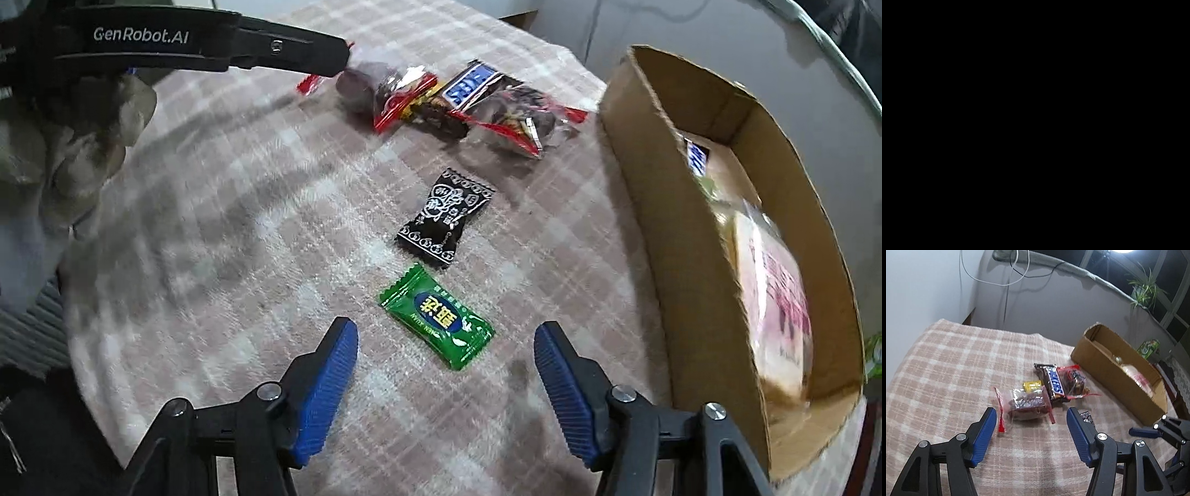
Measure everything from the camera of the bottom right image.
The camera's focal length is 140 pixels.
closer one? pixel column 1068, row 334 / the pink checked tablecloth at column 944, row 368 The pink checked tablecloth at column 944, row 368.
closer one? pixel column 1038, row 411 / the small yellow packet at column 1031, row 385 Pixel column 1038, row 411.
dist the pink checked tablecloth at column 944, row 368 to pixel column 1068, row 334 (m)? 0.69 m.
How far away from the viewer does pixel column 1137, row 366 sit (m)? 0.33 m.
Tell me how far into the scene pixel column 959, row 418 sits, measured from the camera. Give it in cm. 14 cm.
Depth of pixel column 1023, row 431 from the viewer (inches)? 6 in.
